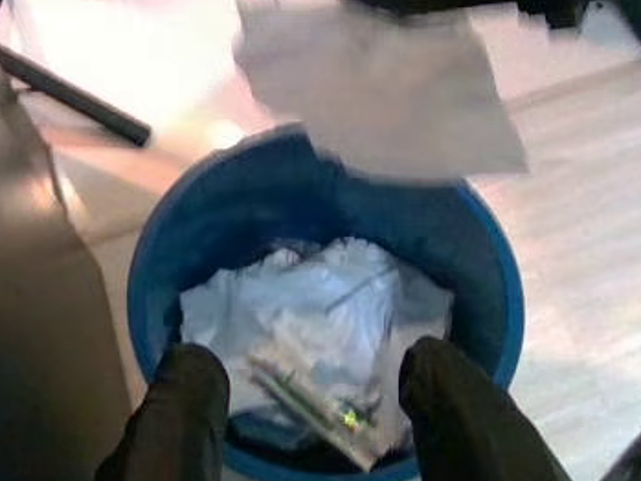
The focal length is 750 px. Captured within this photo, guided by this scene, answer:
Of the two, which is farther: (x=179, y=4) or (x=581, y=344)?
(x=179, y=4)

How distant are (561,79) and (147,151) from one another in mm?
502

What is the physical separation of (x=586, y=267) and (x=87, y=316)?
0.526 metres

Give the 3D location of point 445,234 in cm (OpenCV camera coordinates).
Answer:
(10.2, -0.5, 63.0)

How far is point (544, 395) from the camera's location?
2.552ft

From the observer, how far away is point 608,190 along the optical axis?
0.872 m

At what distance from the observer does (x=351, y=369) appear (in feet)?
2.146

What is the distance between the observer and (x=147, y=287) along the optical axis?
55.6 cm

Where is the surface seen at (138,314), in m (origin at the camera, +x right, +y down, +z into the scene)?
(-0.133, 0.054, 0.541)

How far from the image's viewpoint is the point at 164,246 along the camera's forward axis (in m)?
0.574

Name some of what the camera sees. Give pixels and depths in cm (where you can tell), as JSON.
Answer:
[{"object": "white paper sheet", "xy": [373, 81]}, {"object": "blue bin", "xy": [482, 252], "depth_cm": 59.3}]

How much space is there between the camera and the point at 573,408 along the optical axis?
2.532 ft

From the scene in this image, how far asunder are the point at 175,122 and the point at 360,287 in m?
0.353

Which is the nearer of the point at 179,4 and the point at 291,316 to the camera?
the point at 291,316

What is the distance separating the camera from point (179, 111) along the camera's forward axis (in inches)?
35.72

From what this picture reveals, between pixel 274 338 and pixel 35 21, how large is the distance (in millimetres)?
587

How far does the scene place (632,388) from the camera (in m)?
0.780

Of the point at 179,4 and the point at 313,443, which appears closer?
the point at 313,443
